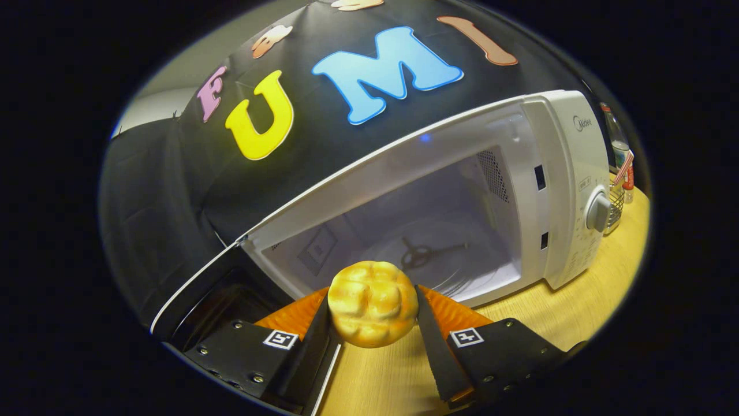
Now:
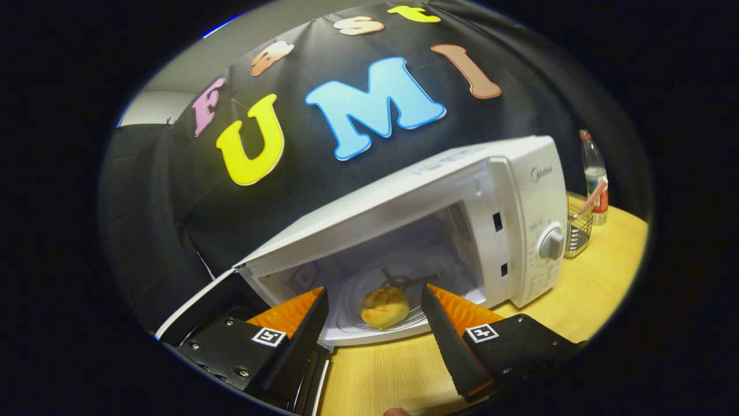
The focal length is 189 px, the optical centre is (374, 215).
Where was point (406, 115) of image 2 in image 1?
[421, 78]
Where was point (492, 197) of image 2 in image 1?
[532, 146]
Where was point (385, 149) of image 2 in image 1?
[401, 112]
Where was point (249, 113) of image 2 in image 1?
[256, 91]
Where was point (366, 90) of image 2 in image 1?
[375, 56]
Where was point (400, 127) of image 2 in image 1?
[416, 89]
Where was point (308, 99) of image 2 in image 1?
[315, 70]
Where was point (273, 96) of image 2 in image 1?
[279, 72]
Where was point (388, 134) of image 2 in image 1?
[403, 96]
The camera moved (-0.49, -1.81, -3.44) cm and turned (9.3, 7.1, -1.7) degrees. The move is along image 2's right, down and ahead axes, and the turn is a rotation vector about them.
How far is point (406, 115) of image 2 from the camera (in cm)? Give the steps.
Match in image 1: (421, 78)
Lens distortion: too large to triangulate
Depth by eye ~ 44.9 cm
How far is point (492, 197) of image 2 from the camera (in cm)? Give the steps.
Match in image 1: (532, 146)
Lens distortion: too large to triangulate
Depth by eye ~ 14.3 cm
